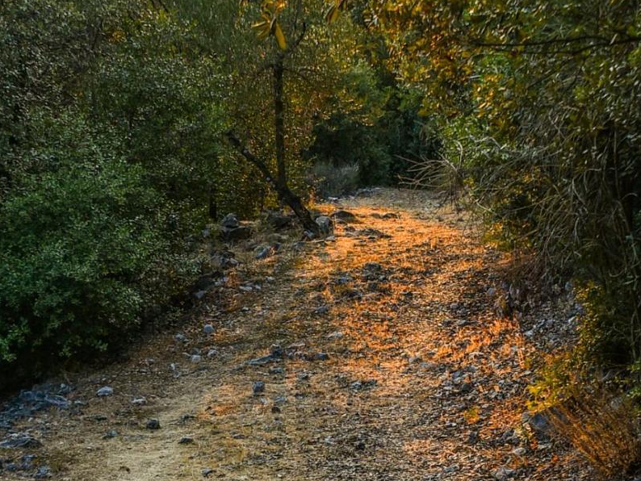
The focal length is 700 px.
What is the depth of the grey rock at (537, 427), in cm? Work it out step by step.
Endpoints: (525, 412), (550, 438)
Actual span ≈ 32.2 cm
Span in the image = √((550 - 525)² + (438 - 412)²) = 36 px
Depth = focal length × actual span / span in the image = 700 × 32.2 / 36 = 626.1 cm
